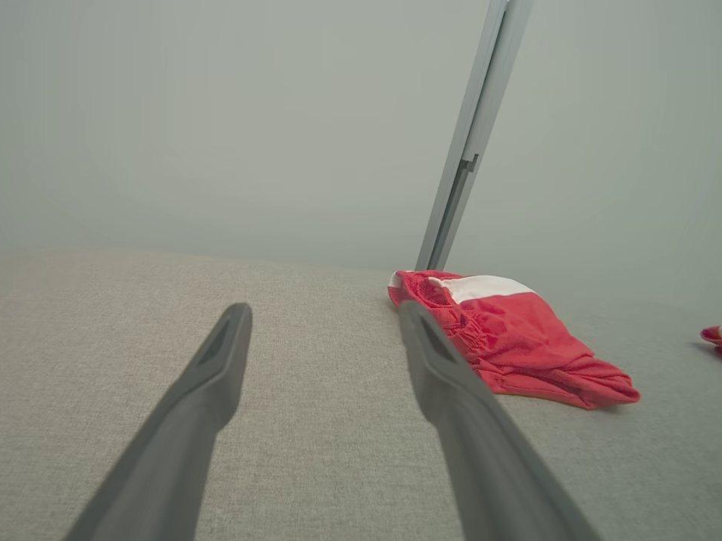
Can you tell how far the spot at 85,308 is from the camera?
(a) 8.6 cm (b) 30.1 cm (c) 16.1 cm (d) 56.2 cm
b
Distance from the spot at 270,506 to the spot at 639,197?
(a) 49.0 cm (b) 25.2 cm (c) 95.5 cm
c
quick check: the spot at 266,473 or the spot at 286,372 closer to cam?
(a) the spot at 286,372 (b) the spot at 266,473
b
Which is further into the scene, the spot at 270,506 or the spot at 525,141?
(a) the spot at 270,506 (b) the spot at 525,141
b
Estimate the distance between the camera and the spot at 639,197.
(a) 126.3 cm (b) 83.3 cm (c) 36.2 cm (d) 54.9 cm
b
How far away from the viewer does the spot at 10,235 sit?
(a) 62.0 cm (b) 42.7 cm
a
